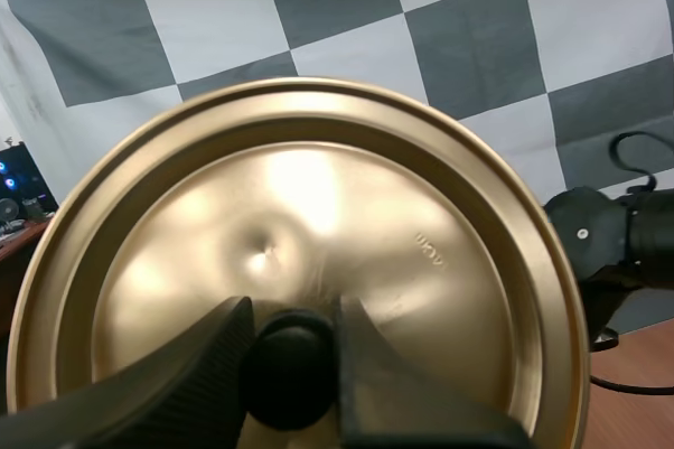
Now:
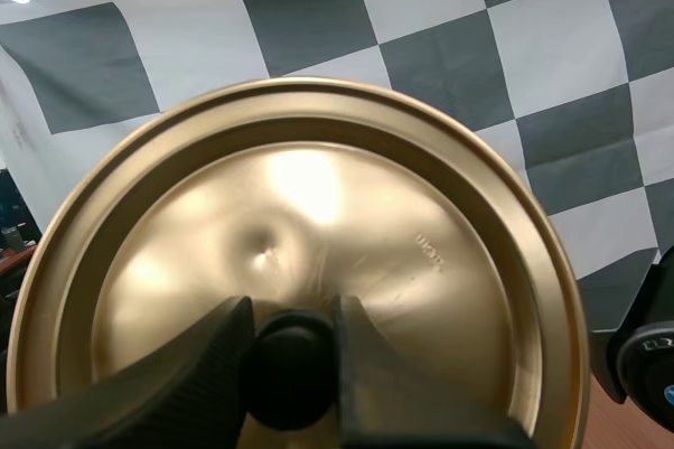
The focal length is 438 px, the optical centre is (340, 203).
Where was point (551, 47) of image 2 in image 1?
[589, 15]
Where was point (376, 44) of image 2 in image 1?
[402, 12]
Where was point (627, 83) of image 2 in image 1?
[671, 54]
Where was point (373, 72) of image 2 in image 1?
[397, 42]
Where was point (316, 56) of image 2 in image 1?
[338, 25]
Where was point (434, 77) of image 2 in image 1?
[463, 48]
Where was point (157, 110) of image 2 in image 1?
[173, 83]
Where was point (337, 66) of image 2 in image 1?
[360, 36]
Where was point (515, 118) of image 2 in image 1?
[547, 92]
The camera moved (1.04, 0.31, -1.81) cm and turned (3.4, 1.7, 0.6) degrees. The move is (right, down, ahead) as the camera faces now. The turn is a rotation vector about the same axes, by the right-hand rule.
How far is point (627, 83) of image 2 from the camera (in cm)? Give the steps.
In image 1: (671, 54)
Lens distortion: small
With the camera's turn undone = (671, 54) rotated by (-3.4, -1.7, -0.6) degrees = (644, 82)
Parallax in x = 644 - 627 = 17 px
Pixels from centre = 644 - 340 = 304 px
Depth = (focal length · move right - pixels from centre · move ahead) / parallax = (438 · 1.04 - 304 · (-1.81)) / 17 = (455.52 - (-550.24)) / 17 = 1005.76 / 17 = 59.2 cm
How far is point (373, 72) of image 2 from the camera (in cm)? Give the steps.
In image 1: (397, 42)
Lens distortion: small
With the camera's turn undone = (397, 42) rotated by (-3.4, -1.7, -0.6) degrees = (381, 71)
Parallax in x = 381 - 373 = 8 px, too small to triangulate
Estimated depth ≈ 60.6 cm
